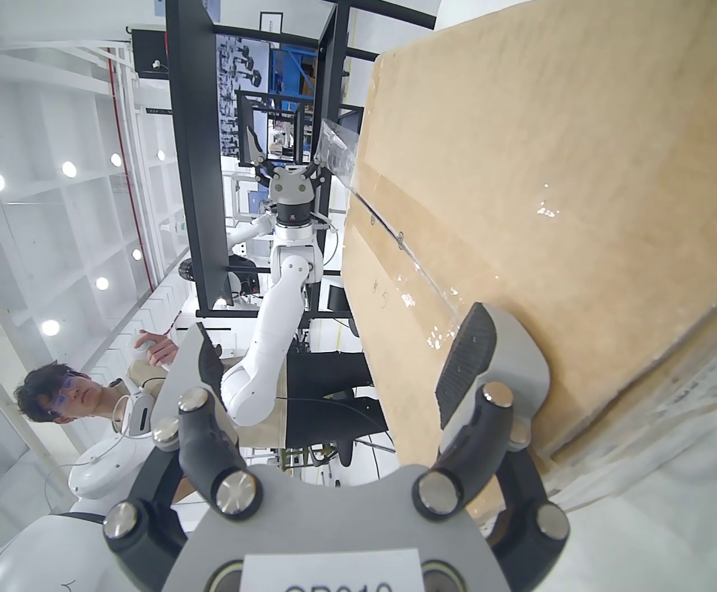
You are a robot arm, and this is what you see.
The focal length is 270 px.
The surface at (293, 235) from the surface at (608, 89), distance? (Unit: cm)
46.2 cm
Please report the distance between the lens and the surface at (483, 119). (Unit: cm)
11.4 cm
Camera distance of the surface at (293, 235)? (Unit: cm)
49.5 cm
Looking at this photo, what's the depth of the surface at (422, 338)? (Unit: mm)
162 mm
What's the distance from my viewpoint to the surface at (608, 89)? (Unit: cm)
7.1 cm
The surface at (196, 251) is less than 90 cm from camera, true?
Yes
